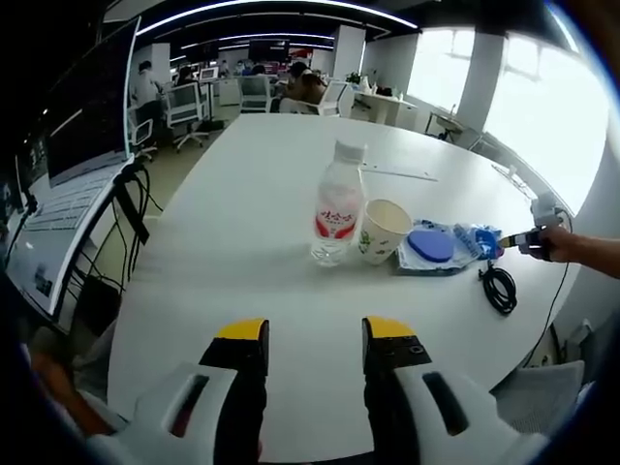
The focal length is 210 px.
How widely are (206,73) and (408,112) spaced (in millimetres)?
3371

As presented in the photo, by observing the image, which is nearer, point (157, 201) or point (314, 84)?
point (157, 201)

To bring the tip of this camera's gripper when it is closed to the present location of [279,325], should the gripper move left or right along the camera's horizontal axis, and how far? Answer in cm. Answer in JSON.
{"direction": "left", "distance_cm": 4.1}

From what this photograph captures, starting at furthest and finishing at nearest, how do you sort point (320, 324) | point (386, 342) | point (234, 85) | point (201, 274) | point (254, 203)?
point (234, 85)
point (254, 203)
point (201, 274)
point (320, 324)
point (386, 342)

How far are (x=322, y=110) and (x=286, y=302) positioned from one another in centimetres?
233.7

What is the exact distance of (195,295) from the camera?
227 mm

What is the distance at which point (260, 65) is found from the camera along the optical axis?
204.2 cm

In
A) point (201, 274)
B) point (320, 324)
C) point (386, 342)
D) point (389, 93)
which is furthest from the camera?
point (389, 93)

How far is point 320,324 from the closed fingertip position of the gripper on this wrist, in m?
0.121

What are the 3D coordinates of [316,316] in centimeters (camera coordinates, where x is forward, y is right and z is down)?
(23.5, 0.0, 10.5)

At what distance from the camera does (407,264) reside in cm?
29.3

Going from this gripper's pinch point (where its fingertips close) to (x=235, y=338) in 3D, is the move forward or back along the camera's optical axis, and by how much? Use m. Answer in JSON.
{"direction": "back", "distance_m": 0.043}

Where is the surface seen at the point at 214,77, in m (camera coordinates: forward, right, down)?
(2.234, -1.604, -2.420)

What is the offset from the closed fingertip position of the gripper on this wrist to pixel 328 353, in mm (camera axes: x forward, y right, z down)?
(78, 17, 88)

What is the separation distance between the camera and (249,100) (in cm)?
217.6

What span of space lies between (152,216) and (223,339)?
1884 mm

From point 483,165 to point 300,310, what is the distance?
4.561 feet

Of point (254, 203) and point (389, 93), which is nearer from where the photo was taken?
point (254, 203)

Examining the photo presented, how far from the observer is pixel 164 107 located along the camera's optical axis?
5.781 ft

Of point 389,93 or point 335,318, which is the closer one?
point 335,318

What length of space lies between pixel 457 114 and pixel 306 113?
2.351 meters

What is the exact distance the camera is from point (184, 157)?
207.0 centimetres

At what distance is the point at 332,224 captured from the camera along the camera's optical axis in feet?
0.747

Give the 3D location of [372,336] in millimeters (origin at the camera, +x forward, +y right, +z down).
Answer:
(91, 28, 53)

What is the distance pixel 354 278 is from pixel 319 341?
0.341 ft

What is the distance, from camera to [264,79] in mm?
1983

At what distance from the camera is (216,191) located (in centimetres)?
39.0
